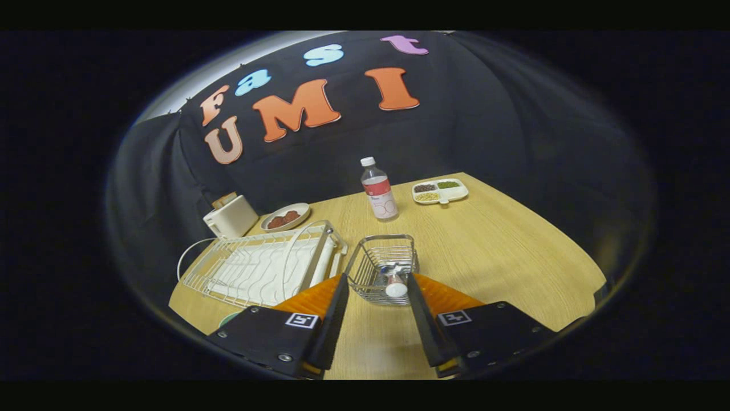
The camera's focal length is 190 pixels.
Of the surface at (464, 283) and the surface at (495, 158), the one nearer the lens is the surface at (464, 283).
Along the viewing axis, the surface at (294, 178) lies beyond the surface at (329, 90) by 20.1 cm.
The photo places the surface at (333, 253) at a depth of 40.6 cm.
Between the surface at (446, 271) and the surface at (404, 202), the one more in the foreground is the surface at (446, 271).
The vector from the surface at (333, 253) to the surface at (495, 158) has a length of 76.1 cm.
